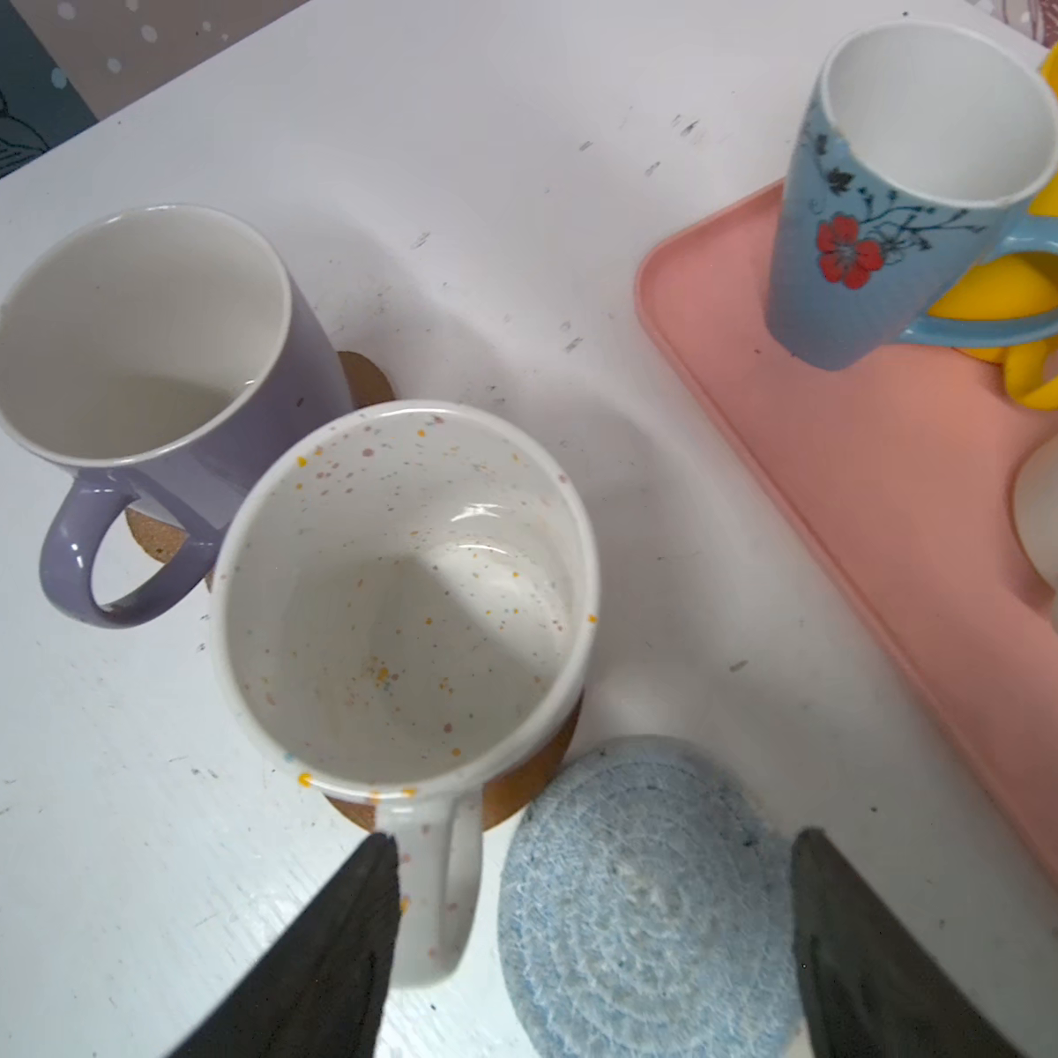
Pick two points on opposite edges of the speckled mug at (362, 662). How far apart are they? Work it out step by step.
Physical span ≈ 8.3 cm
Endpoints: (214, 595), (543, 745)
Span in the image = √((543 - 214)² + (745 - 595)²) = 362 px
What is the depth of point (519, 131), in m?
0.335
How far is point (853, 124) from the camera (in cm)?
23.5
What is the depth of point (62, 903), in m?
0.206
